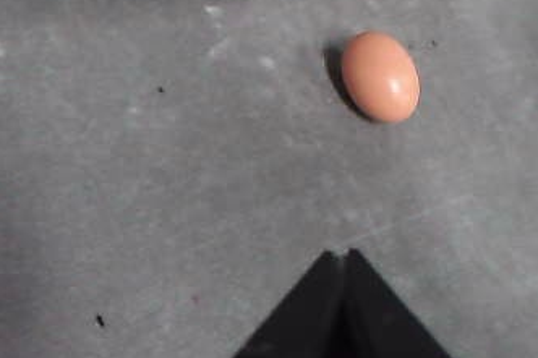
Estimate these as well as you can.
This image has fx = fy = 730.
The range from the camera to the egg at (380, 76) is 0.439 meters.
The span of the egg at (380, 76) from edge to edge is 0.048 meters.
